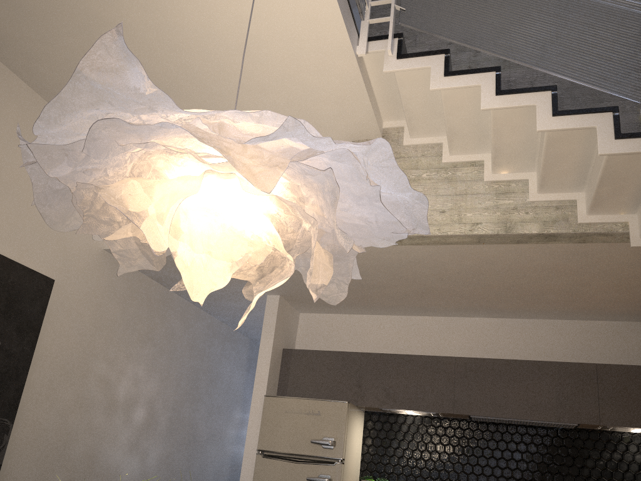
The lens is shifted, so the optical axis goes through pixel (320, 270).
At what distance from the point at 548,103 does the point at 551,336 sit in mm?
2968

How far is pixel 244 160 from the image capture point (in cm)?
122

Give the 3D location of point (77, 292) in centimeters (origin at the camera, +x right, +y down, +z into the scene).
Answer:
(-203, 18, 463)

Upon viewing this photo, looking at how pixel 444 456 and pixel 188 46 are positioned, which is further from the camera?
pixel 444 456

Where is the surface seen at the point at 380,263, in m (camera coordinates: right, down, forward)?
(0.49, -0.06, 4.51)

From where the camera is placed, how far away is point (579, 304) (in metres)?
4.92

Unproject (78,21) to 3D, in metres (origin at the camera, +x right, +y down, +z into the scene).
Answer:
(-1.51, -1.55, 3.45)

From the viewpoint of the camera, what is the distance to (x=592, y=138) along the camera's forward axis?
3097 mm

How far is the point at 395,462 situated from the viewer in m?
5.36

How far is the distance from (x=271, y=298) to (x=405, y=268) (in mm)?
1670

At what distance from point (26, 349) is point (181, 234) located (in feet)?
11.0

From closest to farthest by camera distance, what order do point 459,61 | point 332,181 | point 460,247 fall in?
point 332,181, point 460,247, point 459,61

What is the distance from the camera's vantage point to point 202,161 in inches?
52.2

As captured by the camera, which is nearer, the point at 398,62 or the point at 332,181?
the point at 332,181

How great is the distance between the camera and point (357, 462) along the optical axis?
5347mm

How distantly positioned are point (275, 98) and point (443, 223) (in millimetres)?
1485

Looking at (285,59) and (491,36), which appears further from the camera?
(285,59)

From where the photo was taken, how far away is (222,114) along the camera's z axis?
4.75 feet

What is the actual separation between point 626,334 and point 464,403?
65.9 inches

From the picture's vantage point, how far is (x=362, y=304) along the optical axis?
223 inches

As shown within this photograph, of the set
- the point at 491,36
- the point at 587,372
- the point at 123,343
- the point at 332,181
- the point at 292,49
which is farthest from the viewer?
the point at 123,343

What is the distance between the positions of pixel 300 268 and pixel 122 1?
2340mm

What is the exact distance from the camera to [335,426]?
4.95 m
